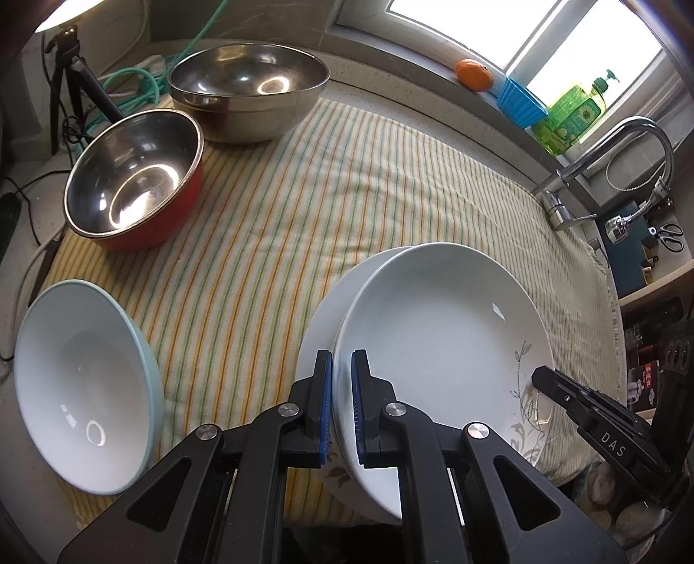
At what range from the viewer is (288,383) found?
0.516ft

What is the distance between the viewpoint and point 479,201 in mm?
280

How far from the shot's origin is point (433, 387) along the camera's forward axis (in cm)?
15.5

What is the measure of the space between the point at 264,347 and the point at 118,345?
0.324ft

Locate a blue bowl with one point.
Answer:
(83, 382)

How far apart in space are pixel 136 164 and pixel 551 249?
1.693ft

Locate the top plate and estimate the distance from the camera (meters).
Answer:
(437,317), 0.171 meters

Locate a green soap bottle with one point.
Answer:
(572, 116)

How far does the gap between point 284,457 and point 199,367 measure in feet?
0.355

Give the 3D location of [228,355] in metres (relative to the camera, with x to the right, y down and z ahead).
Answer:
(-0.071, 0.041, 0.153)

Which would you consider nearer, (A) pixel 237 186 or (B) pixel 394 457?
(B) pixel 394 457

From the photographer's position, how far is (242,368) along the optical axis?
15.3 centimetres

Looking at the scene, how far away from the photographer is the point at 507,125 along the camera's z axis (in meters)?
0.377

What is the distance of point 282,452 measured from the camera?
0.210 feet

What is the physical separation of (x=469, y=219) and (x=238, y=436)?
0.281 metres

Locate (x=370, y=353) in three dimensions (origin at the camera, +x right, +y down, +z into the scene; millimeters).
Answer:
(16, 35, 145)

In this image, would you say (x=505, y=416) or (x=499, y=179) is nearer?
(x=505, y=416)

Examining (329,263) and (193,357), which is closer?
(193,357)

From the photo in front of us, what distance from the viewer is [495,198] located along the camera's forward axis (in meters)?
0.304

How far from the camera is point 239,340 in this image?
158 mm
